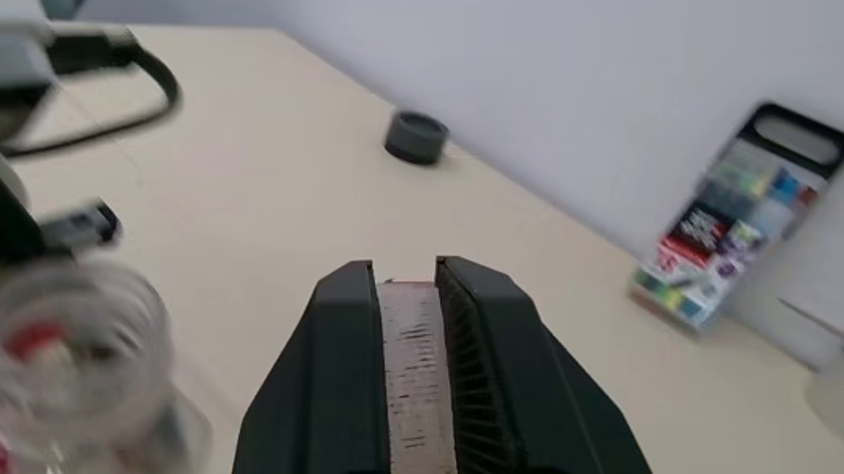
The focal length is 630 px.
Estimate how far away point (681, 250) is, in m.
0.534
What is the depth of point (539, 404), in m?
0.064
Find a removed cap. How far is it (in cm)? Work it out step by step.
Location: (417, 139)
Opposite edges: (388, 129), (442, 147)
Size in pixels = √((442 − 388)² + (147 − 129)²) = 57 px
Actual size ≈ 6.1 cm
Distance from the camera = focal length × actual size / size in pixels = 630 × 6.1 / 57 = 67.4 cm
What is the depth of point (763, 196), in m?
0.520
